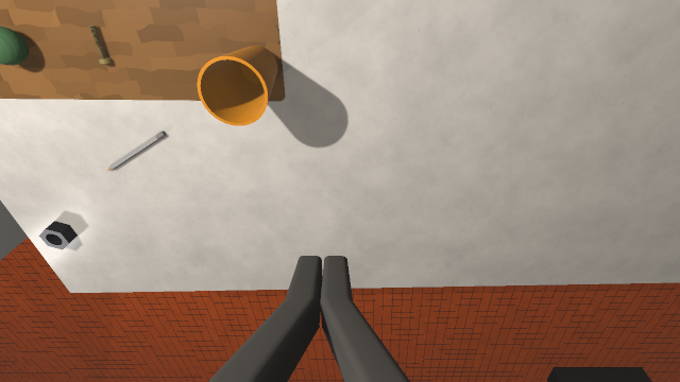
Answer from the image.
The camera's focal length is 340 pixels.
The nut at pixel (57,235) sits 20.8 inches from the camera.
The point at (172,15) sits 14.5 inches from the camera.
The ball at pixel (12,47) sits 14.4 inches from the camera.
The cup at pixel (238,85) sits 15.0 inches from the camera.
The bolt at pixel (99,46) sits 15.0 inches from the camera.
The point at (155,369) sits 82.7 inches from the camera.
